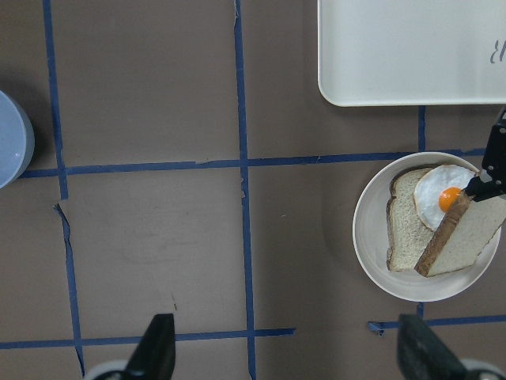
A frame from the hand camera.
Prompt: Given the gripper's current pointing direction, how far ahead of the fingertips is the bread at (409, 237)? Report lengths in inches.
Response: About 12.8 inches.

Prompt: Measured only along the gripper's pointing direction, how far away from the fingertips is the plate at (408, 285)? Report lengths in inches.
Response: 13.1 inches more.

Prompt: Left or right: where is the bread at (409, 237) relative to the jaws?
Response: Right, as far as I can tell.

Prompt: Side of the plate at (408, 285) with respect to the end effector: left or right?
Response: That's right.

